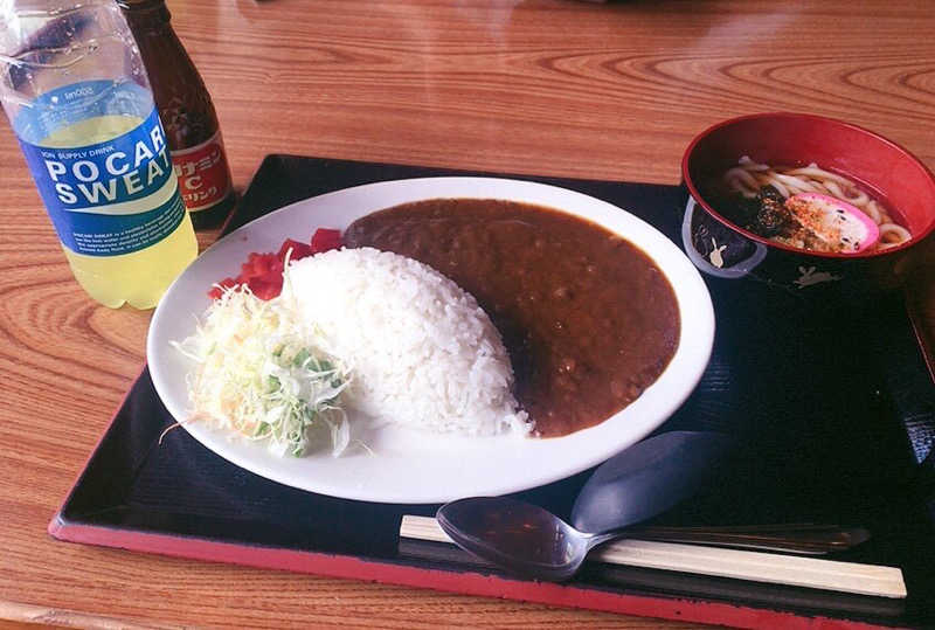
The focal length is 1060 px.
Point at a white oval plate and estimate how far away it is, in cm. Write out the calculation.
Pixel: (417, 449)
Edges: (146, 351), (707, 360)
Apparent size = √((707 - 146)² + (360 - 351)²) = 561 px
Actual size ≈ 25.4 cm
Depth = focal length × actual size / apparent size = 1060 × 25.4 / 561 = 48.0 cm
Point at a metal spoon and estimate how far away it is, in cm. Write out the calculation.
Pixel: (569, 546)
Edges: (443, 528), (864, 539)
Apparent size = √((864 - 443)² + (539 - 528)²) = 421 px
Actual size ≈ 17.2 cm
Depth = focal length × actual size / apparent size = 1060 × 17.2 / 421 = 43.3 cm
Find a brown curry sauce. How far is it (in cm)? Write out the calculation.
Pixel: (546, 299)
Edges: (406, 203), (658, 374)
Apparent size = √((658 - 406)² + (374 - 203)²) = 305 px
Actual size ≈ 15.8 cm
Depth = focal length × actual size / apparent size = 1060 × 15.8 / 305 = 54.9 cm
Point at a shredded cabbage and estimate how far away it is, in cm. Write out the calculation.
Pixel: (268, 373)
Edges: (205, 317), (345, 448)
Apparent size = √((345 - 205)² + (448 - 317)²) = 192 px
Actual size ≈ 8.8 cm
Depth = focal length × actual size / apparent size = 1060 × 8.8 / 192 = 48.6 cm
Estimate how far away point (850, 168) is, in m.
0.562
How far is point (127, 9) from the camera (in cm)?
53.4
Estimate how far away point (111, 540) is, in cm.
44.0
